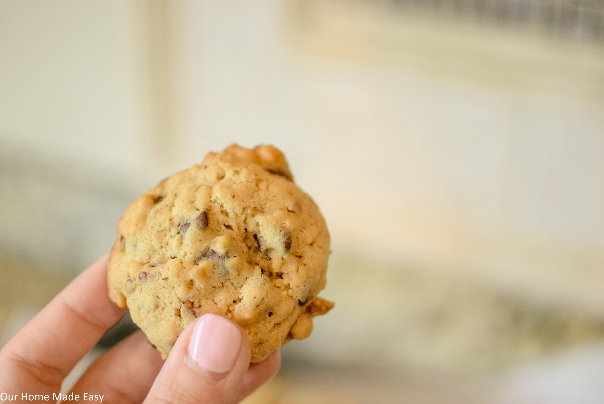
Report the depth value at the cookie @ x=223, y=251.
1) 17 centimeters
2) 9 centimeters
1)
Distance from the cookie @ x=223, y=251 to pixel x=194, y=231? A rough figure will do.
1 centimeter.
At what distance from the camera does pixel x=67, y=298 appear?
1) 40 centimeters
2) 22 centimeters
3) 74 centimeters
2)
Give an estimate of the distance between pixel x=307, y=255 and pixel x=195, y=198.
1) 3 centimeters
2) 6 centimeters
1)
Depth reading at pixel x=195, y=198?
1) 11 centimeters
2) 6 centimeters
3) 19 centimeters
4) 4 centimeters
3)
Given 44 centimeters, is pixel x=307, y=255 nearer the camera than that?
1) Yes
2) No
1)
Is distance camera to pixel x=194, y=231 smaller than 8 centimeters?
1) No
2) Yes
1)
